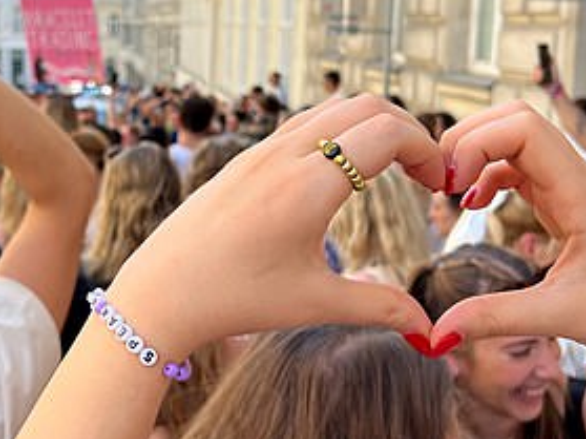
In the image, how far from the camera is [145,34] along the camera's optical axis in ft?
186

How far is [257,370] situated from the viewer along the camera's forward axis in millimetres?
1510

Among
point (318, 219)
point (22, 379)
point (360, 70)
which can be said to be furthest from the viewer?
point (360, 70)

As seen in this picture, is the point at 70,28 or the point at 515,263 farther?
the point at 70,28

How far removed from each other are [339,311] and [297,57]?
16.3 m

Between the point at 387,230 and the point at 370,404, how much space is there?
219 centimetres

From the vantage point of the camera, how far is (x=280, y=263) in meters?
0.80

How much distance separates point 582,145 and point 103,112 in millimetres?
12705

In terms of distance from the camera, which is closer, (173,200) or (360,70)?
(173,200)

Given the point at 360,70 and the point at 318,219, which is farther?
the point at 360,70

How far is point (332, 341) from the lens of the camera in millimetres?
1496

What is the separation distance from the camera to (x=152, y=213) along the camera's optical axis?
389 cm

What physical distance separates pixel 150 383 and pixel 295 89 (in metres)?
16.6

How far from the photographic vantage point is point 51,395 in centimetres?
84

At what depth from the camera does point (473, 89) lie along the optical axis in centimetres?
890

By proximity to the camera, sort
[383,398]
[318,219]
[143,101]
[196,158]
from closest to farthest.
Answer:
[318,219] → [383,398] → [196,158] → [143,101]

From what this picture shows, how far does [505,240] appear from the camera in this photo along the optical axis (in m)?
3.88

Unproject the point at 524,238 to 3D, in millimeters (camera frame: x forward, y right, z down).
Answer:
(3790, 811, 65)

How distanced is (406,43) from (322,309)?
34.7 feet

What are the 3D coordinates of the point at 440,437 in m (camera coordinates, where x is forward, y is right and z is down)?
(1.51, 0.21, 0.31)

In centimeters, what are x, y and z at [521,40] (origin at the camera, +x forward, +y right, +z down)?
(798, 170, -135)

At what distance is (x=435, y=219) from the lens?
4.69 metres

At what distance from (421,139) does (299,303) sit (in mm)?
173
